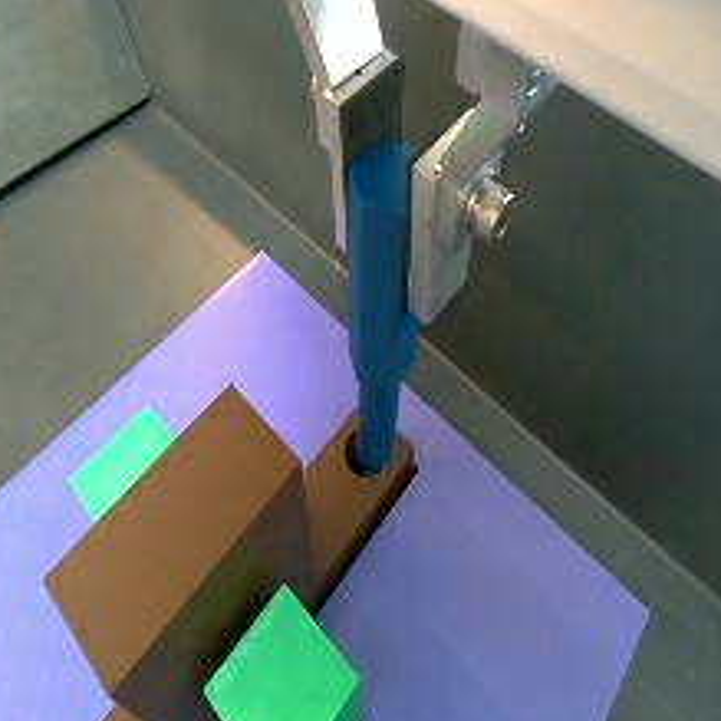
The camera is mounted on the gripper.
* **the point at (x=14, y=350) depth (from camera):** 32 centimeters
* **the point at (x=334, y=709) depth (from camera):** 13 centimeters
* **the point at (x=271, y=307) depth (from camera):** 27 centimeters
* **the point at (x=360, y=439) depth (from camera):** 20 centimeters
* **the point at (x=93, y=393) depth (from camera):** 31 centimeters
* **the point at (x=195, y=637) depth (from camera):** 13 centimeters
